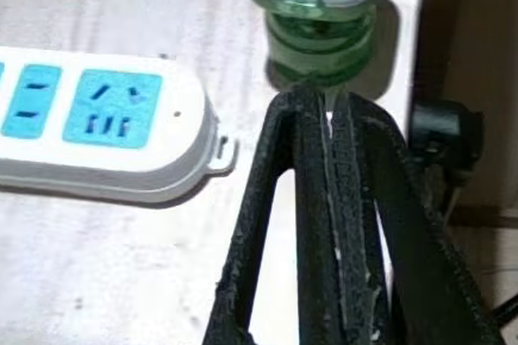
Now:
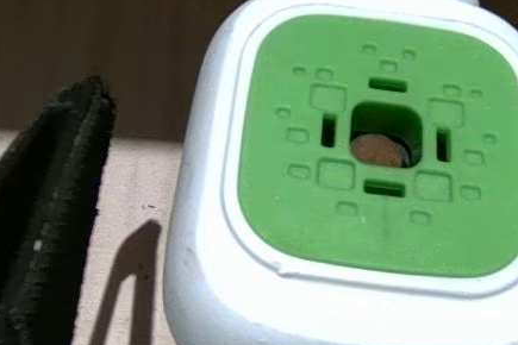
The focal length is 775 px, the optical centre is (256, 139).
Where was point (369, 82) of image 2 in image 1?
out of view
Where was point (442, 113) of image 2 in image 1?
out of view
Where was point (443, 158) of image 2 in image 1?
out of view
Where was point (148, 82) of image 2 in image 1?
out of view
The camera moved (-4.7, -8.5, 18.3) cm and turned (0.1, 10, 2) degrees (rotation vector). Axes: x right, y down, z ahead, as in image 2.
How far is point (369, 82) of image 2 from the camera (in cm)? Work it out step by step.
Match in image 1: out of view, so can't triangulate
Depth by eye ~ 10.5 cm
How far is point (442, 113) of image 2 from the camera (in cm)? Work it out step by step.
Match in image 1: out of view, so can't triangulate
Depth by eye ~ 10.3 cm
